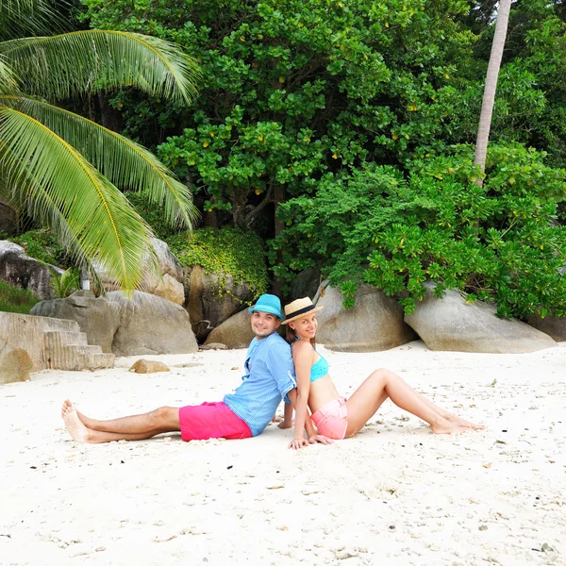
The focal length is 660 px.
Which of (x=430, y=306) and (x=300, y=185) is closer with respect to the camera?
(x=430, y=306)

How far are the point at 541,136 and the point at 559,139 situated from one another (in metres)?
0.39

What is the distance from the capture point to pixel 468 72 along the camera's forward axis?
47.6 ft

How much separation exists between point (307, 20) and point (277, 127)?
6.49ft

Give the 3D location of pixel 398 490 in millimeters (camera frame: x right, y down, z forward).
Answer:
(585, 1048, 3342)

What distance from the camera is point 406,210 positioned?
11.3 meters

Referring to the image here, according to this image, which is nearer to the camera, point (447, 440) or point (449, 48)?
point (447, 440)

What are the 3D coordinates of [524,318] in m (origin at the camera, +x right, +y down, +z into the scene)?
(4.20, 0.61, 11.46)

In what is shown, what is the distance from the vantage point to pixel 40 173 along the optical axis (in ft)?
24.8

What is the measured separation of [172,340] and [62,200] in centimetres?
383

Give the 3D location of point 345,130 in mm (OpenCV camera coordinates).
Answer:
(1281, -3111, 13484)

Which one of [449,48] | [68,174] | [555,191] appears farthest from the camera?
[449,48]

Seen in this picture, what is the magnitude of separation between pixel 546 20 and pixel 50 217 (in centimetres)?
1094

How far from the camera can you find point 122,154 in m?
9.26

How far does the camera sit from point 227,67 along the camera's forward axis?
486 inches

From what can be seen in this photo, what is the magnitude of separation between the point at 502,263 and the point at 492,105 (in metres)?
3.00

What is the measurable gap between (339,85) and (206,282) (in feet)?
15.3

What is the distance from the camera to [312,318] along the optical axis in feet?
14.7

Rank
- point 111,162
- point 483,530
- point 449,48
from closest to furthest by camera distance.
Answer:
point 483,530
point 111,162
point 449,48

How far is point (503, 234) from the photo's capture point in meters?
11.2

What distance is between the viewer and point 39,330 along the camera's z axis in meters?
8.39

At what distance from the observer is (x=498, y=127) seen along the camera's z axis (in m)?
13.5
